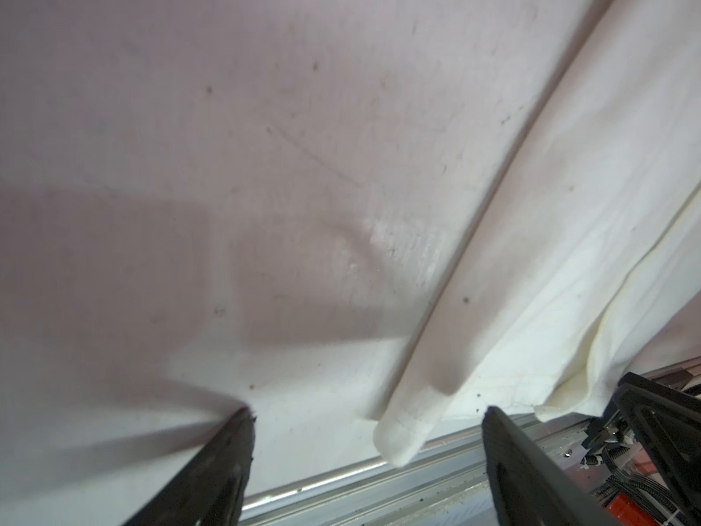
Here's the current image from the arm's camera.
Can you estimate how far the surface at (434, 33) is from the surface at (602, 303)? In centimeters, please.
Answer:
14.8 cm
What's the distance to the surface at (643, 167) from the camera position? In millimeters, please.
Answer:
95 mm
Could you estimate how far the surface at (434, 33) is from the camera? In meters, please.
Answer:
0.060 m
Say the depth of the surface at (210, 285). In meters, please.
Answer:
0.072 m
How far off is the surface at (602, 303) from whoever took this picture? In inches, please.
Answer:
5.5 in
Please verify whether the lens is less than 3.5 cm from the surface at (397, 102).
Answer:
No
